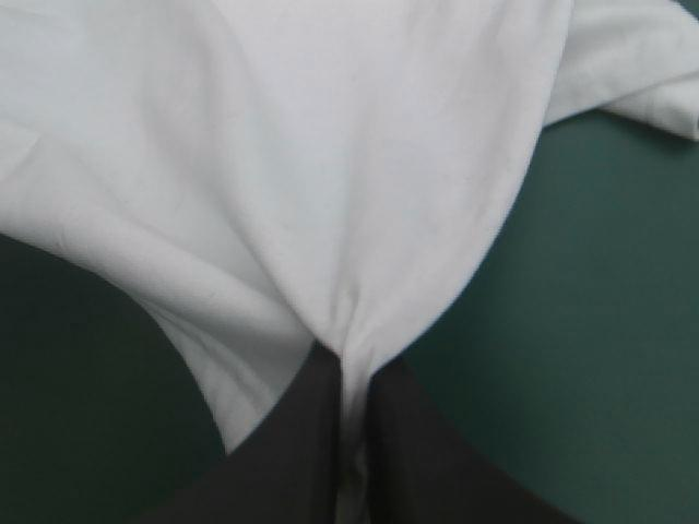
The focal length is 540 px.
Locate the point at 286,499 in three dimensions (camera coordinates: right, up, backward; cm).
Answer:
(-0.7, -3.1, -6.3)

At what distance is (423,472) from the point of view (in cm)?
7.1

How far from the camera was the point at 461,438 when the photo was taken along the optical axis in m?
0.08

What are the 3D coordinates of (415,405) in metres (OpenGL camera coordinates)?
(0.011, -0.028, -0.091)

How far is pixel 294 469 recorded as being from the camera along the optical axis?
71 mm

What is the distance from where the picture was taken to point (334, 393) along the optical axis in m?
0.10

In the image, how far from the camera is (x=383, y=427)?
0.280 feet

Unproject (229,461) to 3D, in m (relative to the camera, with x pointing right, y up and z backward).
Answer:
(-0.016, -0.030, -0.073)

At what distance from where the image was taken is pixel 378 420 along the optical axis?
3.50 inches

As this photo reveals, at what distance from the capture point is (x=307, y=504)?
6.3 centimetres

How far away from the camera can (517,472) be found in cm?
24.5

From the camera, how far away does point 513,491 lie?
6.5 centimetres
